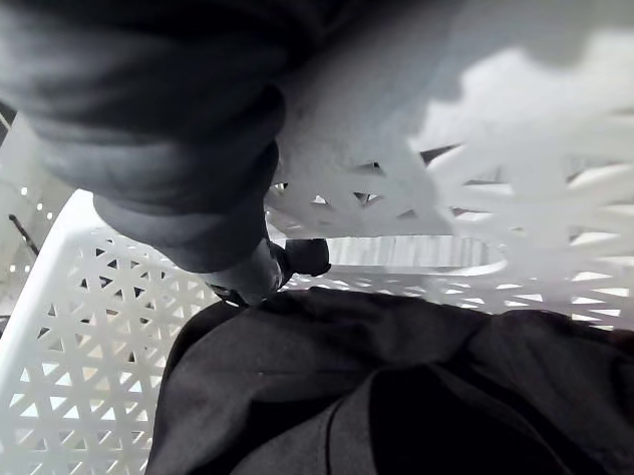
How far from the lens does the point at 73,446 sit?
0.14m

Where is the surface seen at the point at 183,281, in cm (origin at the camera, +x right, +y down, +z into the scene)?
(-8.1, 2.6, 18.0)

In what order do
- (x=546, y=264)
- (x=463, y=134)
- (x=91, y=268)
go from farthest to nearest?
(x=91, y=268) > (x=546, y=264) > (x=463, y=134)

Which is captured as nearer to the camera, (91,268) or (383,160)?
(383,160)

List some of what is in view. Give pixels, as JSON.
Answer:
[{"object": "black cloth", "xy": [396, 397]}]

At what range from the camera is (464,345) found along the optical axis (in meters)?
0.11

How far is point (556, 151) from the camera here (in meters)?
0.05

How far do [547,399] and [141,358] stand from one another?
7.32 inches

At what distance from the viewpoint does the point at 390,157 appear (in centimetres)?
6.5

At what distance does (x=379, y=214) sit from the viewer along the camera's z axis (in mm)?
84

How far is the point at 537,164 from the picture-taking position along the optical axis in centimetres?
5.8

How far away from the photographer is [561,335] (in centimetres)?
9.7

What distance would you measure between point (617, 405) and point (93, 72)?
13.8 cm

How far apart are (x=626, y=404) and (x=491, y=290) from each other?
0.04m

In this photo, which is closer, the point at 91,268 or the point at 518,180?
the point at 518,180

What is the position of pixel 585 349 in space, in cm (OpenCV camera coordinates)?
(8.2, 3.4, 9.3)

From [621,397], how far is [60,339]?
8.50 inches

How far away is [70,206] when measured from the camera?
0.14m
